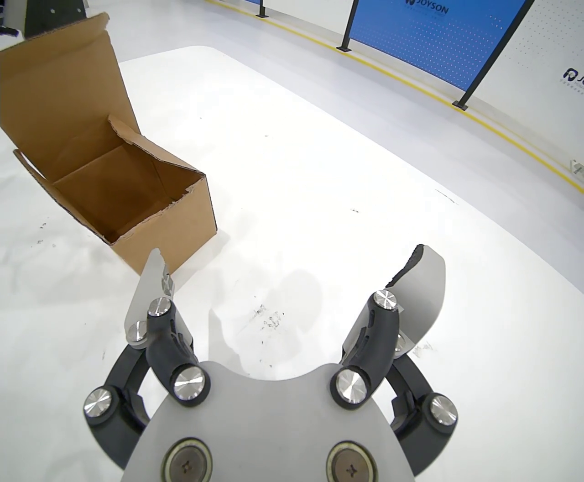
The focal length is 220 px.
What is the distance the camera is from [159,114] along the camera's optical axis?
34.6 cm

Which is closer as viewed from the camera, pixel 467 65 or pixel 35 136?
pixel 35 136

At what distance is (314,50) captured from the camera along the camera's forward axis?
2.280m

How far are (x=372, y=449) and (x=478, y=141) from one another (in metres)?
2.444

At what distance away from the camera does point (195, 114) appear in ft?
1.154

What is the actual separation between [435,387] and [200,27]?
11.685ft

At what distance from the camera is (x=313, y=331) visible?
0.197 metres

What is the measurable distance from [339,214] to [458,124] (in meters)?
2.325

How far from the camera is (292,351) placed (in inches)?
7.40

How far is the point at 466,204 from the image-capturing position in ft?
0.965

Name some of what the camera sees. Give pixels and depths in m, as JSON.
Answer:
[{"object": "blue panels", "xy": [438, 42], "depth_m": 1.759}, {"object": "carton", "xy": [114, 174], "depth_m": 0.200}]

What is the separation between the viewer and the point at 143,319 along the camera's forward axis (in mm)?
86

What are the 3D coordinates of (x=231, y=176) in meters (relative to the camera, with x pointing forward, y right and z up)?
(0.287, -0.063, 0.081)

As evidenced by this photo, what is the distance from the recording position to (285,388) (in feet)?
0.197

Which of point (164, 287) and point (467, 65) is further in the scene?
point (467, 65)

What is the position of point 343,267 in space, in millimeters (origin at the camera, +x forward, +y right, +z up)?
(231, 69, -32)

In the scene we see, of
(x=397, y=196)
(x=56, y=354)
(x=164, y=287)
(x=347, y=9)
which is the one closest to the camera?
(x=164, y=287)

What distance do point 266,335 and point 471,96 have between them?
2901 millimetres
